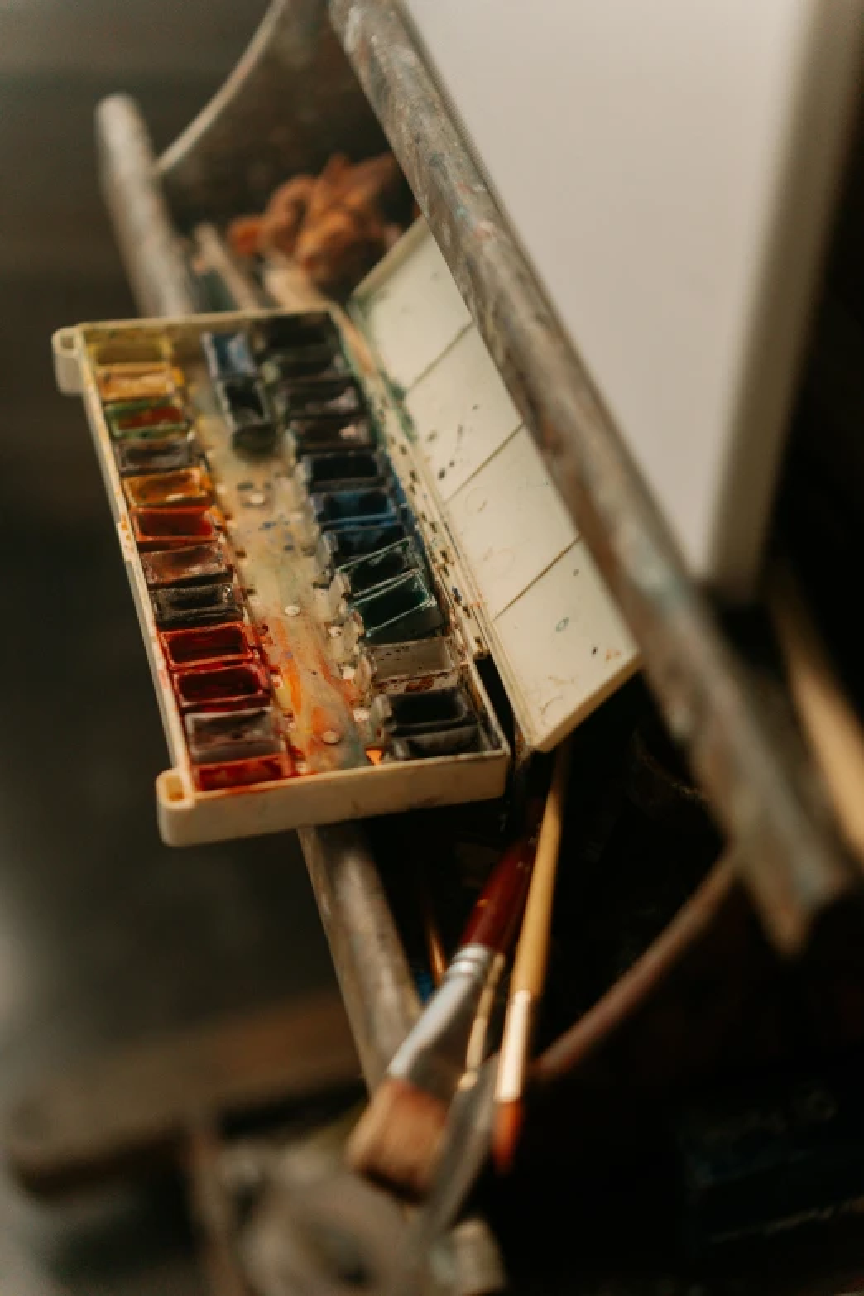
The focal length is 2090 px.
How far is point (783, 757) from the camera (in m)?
0.48
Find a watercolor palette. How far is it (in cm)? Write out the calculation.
Location: (283, 575)
Opposite edges: (184, 321), (378, 813)
Size in the image = sqrt((378 - 184)^2 + (813 - 321)^2) = 529 px
Actual size ≈ 16.9 cm
Depth = focal length * actual size / size in the image = 2090 * 16.9 / 529 = 66.8 cm
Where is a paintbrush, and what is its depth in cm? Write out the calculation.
Location: (528, 970)
Opposite edges: (499, 1169), (565, 742)
Size in the image = sqrt((565 - 499)^2 + (1169 - 742)^2) = 432 px
Actual size ≈ 11.6 cm
Depth = focal length * actual size / size in the image = 2090 * 11.6 / 432 = 56.1 cm
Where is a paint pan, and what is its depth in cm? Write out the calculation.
Location: (421, 710)
Opposite edges: (369, 717), (470, 705)
Size in the image = sqrt((470 - 369)^2 + (717 - 705)^2) = 102 px
Actual size ≈ 3.1 cm
Depth = focal length * actual size / size in the image = 2090 * 3.1 / 102 = 63.5 cm
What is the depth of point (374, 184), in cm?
87.1
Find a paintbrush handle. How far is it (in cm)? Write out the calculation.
Location: (543, 888)
Opposite edges: (523, 990), (566, 742)
Size in the image = sqrt((566 - 523)^2 + (990 - 742)^2) = 252 px
Actual size ≈ 7.1 cm
Depth = focal length * actual size / size in the image = 2090 * 7.1 / 252 = 58.9 cm
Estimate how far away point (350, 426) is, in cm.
72.6
